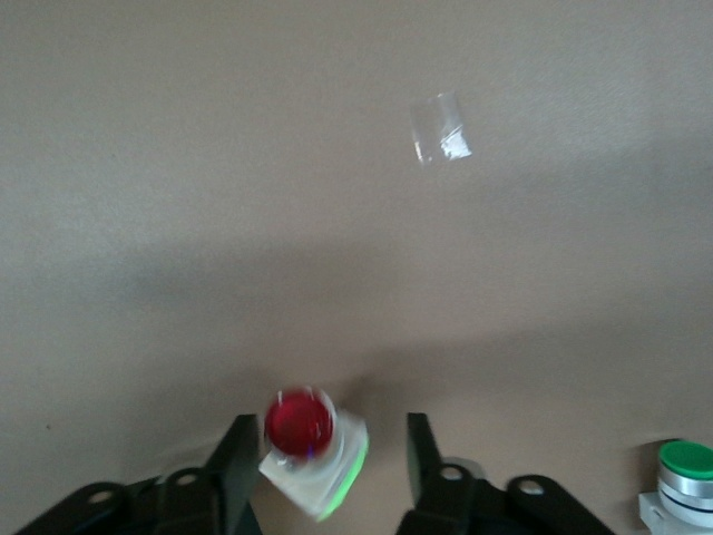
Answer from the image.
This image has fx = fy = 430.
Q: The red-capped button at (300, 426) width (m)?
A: 0.028 metres
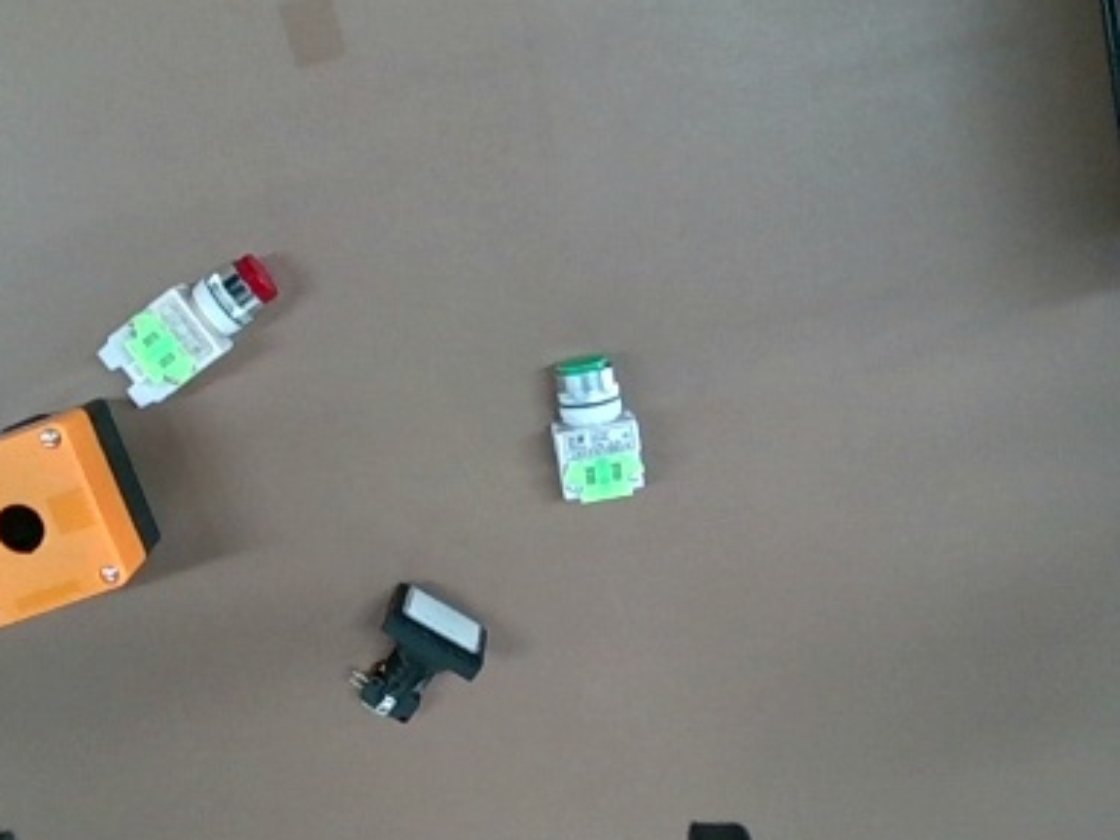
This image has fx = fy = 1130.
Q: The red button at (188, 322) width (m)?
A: 0.037 metres
